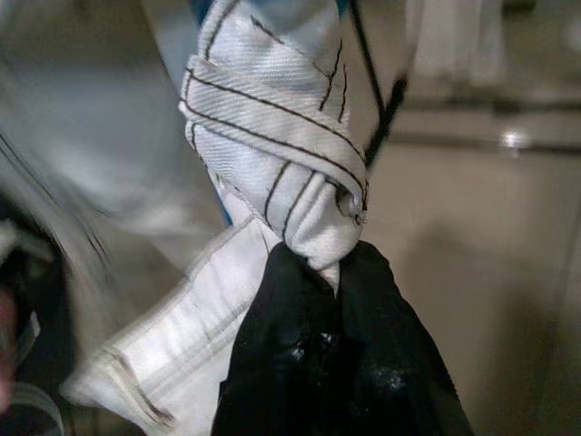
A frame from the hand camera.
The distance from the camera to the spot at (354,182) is 6.9 centimetres.
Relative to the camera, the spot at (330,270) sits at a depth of 7.0 centimetres.
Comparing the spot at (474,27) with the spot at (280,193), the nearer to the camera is the spot at (280,193).
